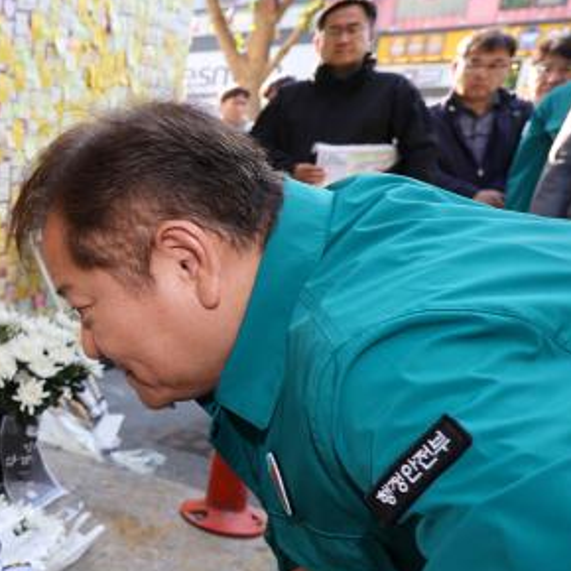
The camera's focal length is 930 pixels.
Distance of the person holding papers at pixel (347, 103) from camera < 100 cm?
No.
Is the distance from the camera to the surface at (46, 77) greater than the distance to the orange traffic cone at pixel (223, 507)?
Yes.
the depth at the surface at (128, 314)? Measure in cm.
Roughly 113.1 cm from the viewpoint.
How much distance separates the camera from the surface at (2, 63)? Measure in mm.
I'd estimate 3383 mm.
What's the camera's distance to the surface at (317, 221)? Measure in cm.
Looks like 109.1 cm.
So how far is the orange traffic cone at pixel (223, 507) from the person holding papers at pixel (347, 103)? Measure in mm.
Best guess: 1268 mm.
